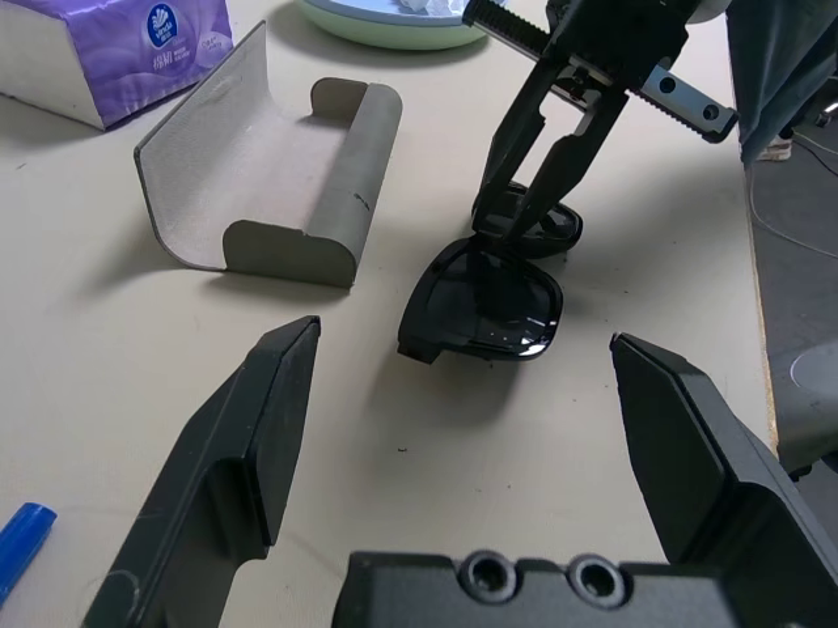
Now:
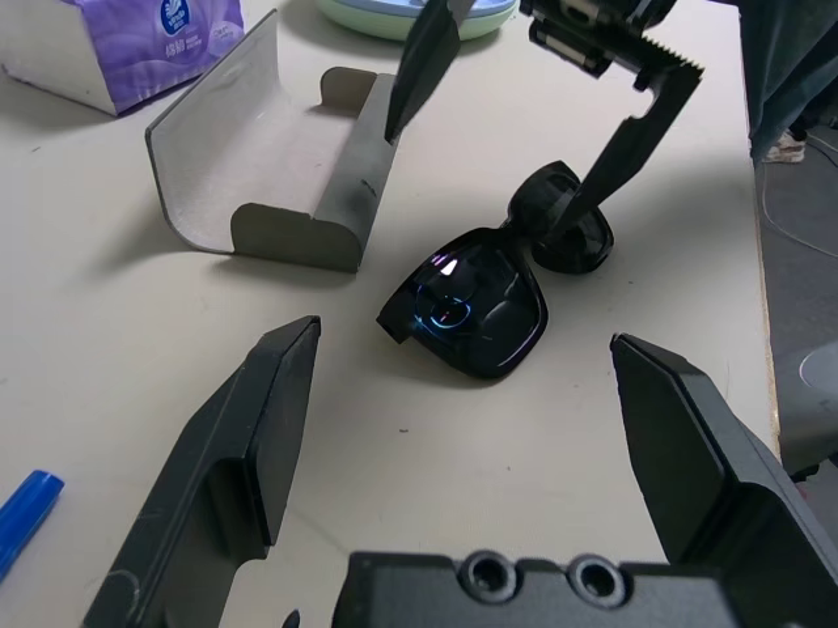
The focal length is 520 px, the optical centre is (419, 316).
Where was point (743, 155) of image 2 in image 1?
[735, 158]
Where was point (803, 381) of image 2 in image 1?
[794, 382]
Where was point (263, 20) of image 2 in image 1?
[252, 32]
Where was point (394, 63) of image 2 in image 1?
[384, 72]
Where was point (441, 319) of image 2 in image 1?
moved
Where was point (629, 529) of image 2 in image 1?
[631, 544]
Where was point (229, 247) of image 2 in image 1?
[222, 264]
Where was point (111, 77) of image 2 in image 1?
[99, 92]
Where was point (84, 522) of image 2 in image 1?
[78, 553]
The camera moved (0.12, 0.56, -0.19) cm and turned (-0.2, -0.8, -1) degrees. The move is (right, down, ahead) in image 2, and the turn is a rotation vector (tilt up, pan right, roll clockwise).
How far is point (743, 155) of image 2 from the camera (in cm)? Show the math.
Same point in image 1: (735, 158)
Lens distortion: small
With the camera's turn undone = (735, 158) rotated by (0.2, 0.8, 1) degrees = (748, 160)
Shift in x = 748 - 743 = 5 px, too small to triangulate
Estimated depth ~ 36.5 cm
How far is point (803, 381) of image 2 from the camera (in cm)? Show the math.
Same point in image 1: (794, 382)
Lens distortion: small
With the camera's turn undone = (794, 382) rotated by (0.2, 0.8, 1) degrees = (804, 387)
Shift in y = 387 - 381 = 6 px, too small to triangulate
Estimated depth ~ 44.6 cm
